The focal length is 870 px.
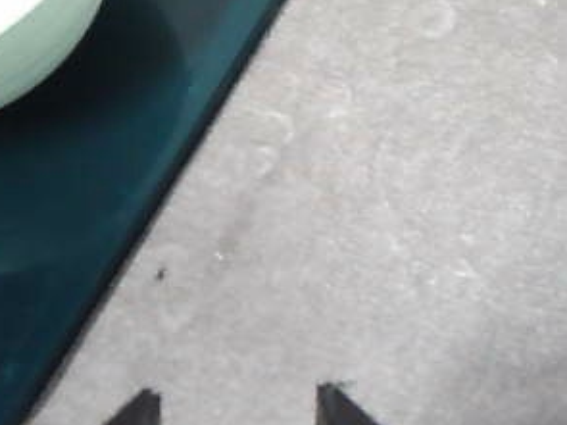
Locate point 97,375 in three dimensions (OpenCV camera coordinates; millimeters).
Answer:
(-50, 44, 233)

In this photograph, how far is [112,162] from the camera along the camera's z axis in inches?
10.11

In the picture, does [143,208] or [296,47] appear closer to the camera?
[143,208]

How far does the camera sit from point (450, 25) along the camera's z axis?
272 mm

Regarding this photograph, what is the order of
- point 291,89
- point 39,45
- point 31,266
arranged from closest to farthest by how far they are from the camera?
point 39,45
point 31,266
point 291,89

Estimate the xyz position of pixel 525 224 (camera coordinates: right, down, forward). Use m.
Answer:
(0.066, 0.003, 0.241)

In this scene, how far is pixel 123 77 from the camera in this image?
0.27 meters

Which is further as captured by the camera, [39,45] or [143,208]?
[143,208]

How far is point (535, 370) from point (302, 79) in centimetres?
10.8

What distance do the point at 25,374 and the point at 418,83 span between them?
14.1 cm

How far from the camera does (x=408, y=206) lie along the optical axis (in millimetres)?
247

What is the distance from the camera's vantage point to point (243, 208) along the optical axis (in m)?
0.25

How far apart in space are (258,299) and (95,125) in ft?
0.25

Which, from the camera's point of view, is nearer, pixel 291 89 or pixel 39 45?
pixel 39 45

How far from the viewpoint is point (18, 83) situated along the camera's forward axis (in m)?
0.23

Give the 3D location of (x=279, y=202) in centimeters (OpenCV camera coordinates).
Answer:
(-0.1, -0.3, 25.1)

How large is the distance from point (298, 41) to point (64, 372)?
124 mm

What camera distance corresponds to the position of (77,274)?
23.9 centimetres

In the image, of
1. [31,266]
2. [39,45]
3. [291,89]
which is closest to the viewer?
[39,45]

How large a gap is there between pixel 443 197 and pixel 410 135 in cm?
2.2

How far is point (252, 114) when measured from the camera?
26.5cm

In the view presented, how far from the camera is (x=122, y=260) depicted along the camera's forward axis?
24.6 cm

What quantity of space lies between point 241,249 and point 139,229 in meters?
0.03
